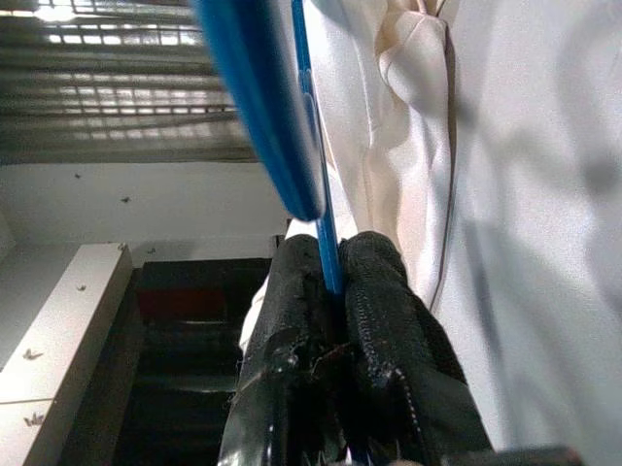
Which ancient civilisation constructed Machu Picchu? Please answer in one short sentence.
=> Machu Picchu was constructed by the Inca civilisation.
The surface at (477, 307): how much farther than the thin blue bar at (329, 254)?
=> I'd say 69 mm.
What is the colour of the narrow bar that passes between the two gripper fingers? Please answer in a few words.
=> Blue
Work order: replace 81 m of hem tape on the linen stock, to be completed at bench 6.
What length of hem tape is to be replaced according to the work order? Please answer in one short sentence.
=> The work order calls for 81 m of hem tape to be replaced.
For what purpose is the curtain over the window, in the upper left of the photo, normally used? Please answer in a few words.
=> Blocking light and providing privacy
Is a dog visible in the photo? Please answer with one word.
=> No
